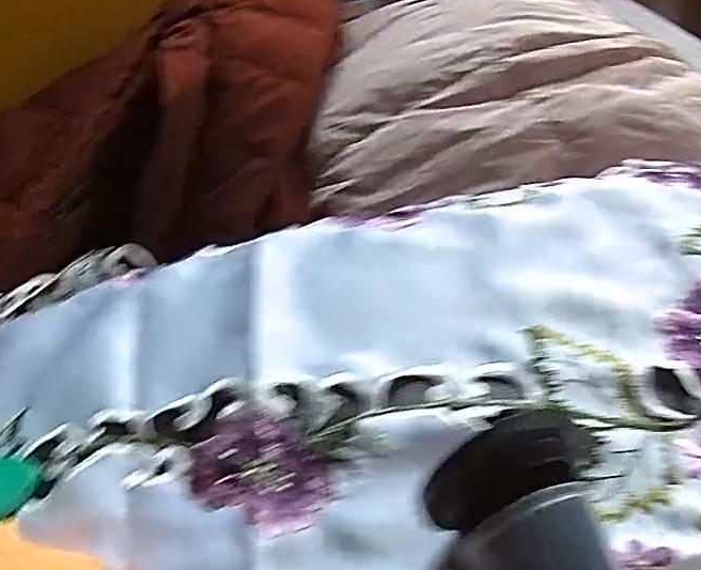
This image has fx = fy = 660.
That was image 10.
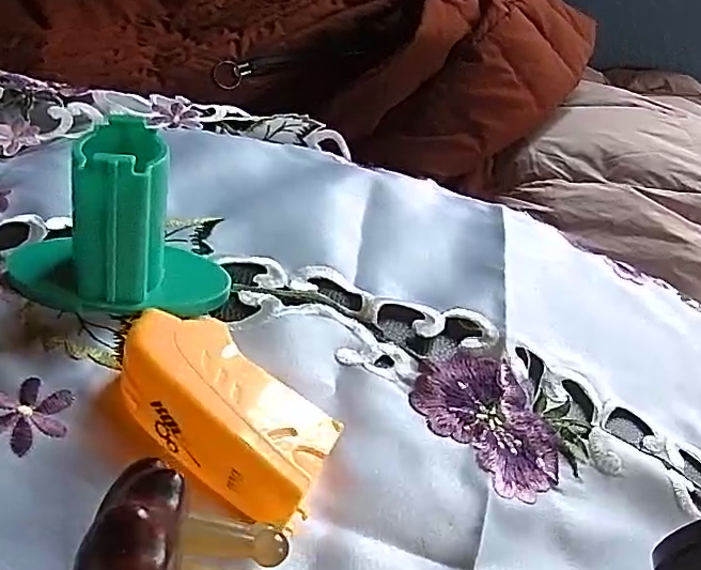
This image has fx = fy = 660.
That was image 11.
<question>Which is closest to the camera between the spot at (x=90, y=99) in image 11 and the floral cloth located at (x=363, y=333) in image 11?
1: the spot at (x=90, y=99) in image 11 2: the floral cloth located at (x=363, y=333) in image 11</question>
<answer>2: the floral cloth located at (x=363, y=333) in image 11</answer>
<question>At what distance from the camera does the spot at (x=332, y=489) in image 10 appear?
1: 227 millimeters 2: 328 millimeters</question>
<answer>1: 227 millimeters</answer>
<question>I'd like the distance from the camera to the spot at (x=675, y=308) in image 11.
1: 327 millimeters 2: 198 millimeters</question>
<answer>1: 327 millimeters</answer>
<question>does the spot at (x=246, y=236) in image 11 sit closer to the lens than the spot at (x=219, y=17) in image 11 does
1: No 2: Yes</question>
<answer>2: Yes</answer>
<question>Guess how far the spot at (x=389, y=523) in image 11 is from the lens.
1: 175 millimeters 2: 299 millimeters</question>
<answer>1: 175 millimeters</answer>
